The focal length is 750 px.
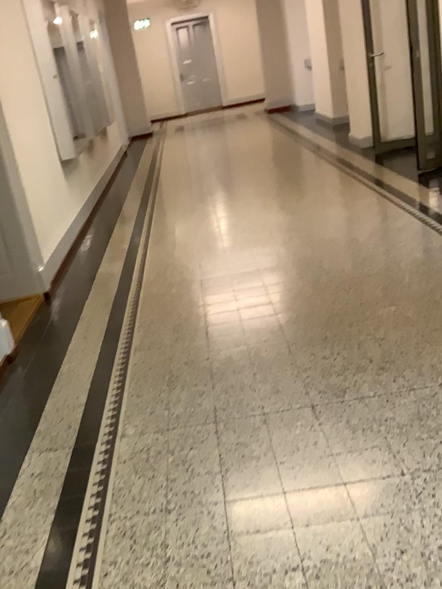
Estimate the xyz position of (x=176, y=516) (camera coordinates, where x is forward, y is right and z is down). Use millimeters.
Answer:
(2464, -147, 740)

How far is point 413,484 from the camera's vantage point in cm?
244

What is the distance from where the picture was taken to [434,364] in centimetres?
327

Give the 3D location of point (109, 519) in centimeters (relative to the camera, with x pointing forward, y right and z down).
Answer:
(251, -38, 77)

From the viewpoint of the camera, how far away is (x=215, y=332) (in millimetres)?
4060

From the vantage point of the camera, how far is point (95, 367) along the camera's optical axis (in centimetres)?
392

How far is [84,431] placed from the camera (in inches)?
126

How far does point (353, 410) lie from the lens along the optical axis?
2.99 metres

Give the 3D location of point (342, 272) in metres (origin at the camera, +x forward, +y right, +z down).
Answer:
(4.74, 0.75, -0.13)

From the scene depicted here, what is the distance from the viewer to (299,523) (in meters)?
2.33

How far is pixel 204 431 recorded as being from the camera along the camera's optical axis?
3018 mm

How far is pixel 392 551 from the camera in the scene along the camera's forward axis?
2.13 m
